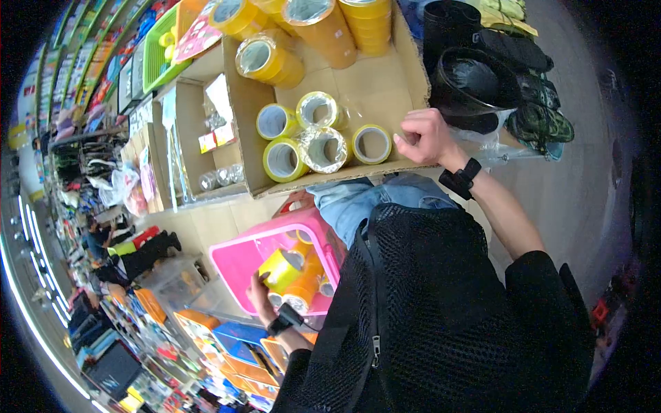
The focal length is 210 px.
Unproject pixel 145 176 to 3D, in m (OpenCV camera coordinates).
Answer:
(-0.706, -0.118, 0.634)

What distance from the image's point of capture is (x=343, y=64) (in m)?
0.46

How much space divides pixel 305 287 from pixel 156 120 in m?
0.92

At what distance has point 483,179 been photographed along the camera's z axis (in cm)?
25.2

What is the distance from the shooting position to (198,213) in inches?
68.33

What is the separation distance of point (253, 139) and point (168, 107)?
53.1 cm

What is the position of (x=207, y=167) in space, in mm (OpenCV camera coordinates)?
(-374, -127, 618)

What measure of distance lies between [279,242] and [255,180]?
1.942 ft

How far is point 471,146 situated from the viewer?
43.1 cm

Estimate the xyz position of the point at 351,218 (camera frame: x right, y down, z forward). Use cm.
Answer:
(7.6, 3.3, 54.4)

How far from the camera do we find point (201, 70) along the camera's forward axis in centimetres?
48.0

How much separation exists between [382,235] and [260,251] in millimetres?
869

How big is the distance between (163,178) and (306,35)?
734 millimetres

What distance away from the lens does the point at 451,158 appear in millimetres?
276

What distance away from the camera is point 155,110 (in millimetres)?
592

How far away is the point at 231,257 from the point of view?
0.91 metres

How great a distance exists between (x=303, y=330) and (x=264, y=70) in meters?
0.60

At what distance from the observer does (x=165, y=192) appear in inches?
27.14
